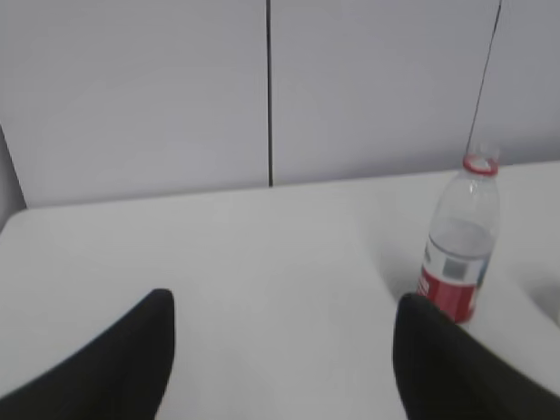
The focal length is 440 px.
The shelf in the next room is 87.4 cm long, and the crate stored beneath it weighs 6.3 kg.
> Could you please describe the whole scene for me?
A mostly bare white table stands in front of pale grey panels with a dark vertical line between them. A clear bottle with a red cap and a red and white label stands towards the right, and part of a pale object shows at the right edge. Two dark, blurry gripper fingers reach in from the bottom of the view.
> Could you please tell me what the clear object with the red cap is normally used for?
Holding drinks
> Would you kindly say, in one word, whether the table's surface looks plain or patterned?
Plain
> How far back from pixel (456,240) is pixel (363,32) along the optical axis in millimeters? Roughly is fine. Answer in JSON.
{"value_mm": 237}
> The bottle at (459,242) — depth in millimeters? Roughly is fine. Answer in JSON.
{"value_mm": 384}
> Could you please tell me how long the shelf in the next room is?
The shelf in the next room is 87.4 cm long.
